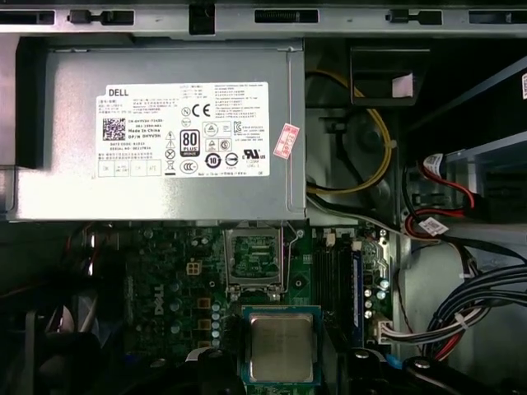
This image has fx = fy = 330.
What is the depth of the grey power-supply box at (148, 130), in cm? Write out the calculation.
Actual span: about 11.6 cm
Endpoints: (44, 130), (303, 130)
Span in pixels = 303 - 44 = 259 px
Distance = focal length * actual span / span in pixels = 330 * 11.6 / 259 = 14.8 cm
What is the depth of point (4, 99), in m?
0.134
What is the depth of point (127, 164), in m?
0.144
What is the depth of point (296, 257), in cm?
28.4
